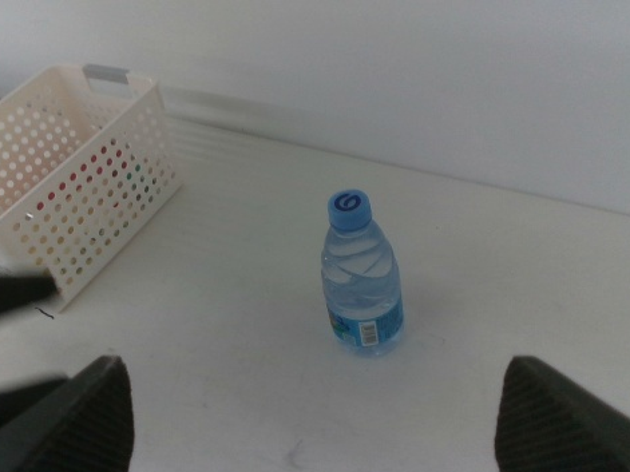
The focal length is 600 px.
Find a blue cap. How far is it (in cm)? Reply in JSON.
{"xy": [349, 206], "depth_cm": 44.7}
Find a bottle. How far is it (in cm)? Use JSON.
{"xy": [360, 278], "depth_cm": 46.5}
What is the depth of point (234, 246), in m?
0.672
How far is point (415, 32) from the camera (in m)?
0.587
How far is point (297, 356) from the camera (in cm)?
55.2
